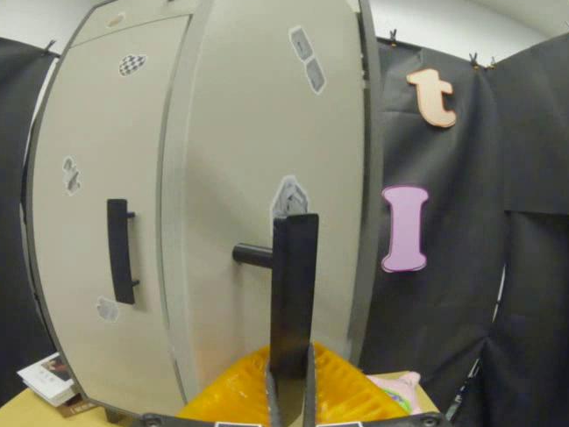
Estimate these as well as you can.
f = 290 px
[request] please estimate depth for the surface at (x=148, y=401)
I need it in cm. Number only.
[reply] 15.6
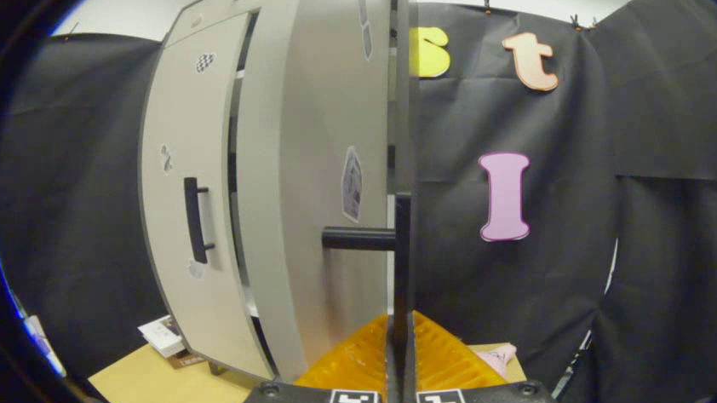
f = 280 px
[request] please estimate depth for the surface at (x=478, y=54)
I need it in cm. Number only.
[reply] 32.6
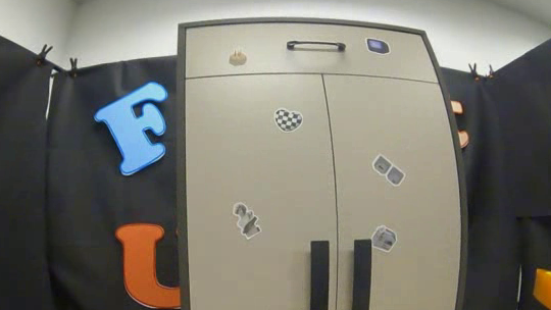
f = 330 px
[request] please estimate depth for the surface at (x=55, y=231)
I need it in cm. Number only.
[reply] 91.4
